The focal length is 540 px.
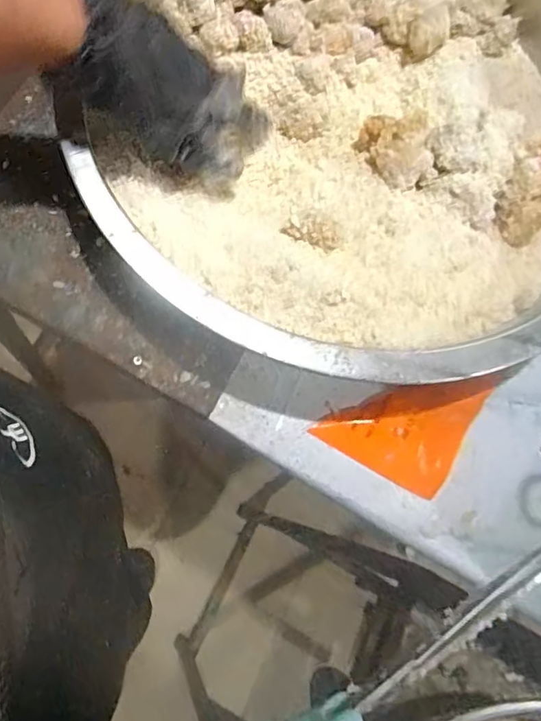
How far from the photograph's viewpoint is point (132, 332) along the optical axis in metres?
0.358

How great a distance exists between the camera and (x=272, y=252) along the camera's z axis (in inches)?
12.48

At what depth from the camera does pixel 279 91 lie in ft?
1.334

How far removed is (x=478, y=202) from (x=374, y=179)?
0.063 m

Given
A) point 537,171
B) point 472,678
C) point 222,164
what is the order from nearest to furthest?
point 222,164, point 537,171, point 472,678

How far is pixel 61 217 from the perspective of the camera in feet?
1.158

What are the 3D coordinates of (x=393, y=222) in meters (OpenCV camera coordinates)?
(0.069, -0.088, 0.346)

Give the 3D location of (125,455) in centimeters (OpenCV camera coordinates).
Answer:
(-33.5, 20.0, 120.7)

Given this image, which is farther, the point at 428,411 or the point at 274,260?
the point at 428,411

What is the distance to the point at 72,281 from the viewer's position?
1.159 ft

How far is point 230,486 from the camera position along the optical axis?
1.232 m

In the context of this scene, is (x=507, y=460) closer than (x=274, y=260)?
No

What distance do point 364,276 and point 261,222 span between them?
0.068m

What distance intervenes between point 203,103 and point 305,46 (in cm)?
17.2

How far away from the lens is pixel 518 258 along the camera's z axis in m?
0.394

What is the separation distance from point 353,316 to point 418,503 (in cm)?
13.5

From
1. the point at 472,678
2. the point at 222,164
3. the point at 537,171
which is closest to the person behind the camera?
the point at 222,164

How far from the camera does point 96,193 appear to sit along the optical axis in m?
0.289

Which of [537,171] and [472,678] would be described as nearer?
[537,171]

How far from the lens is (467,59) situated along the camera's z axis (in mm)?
438

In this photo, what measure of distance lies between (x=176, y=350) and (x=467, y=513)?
20.8 centimetres

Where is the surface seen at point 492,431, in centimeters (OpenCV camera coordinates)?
(13.5, 3.8, 41.0)

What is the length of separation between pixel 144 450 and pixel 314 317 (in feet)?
3.183
